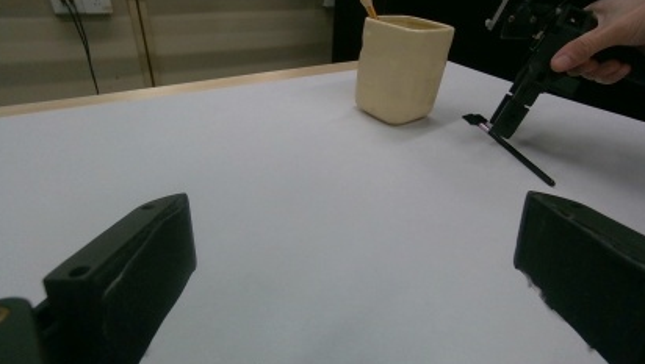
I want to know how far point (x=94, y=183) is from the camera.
10.7 inches

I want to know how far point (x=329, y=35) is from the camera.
73.7 inches

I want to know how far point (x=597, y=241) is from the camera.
2.7 inches

